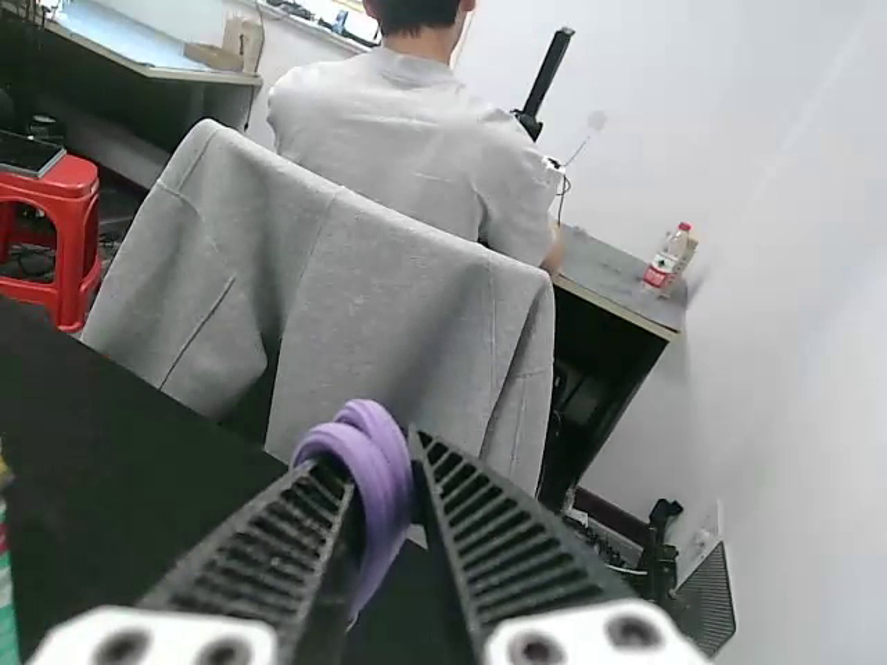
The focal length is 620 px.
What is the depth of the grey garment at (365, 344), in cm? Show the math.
Actual span ≈ 56.3 cm
Opposite edges: (128, 237), (546, 426)
Span in pixels = sqrt((546 - 128)^2 + (426 - 237)^2) = 459 px
Distance = focal length * actual span / span in pixels = 620 * 56.3 / 459 = 76.0 cm
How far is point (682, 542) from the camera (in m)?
1.65
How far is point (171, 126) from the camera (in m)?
2.25
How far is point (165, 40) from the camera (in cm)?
224.7
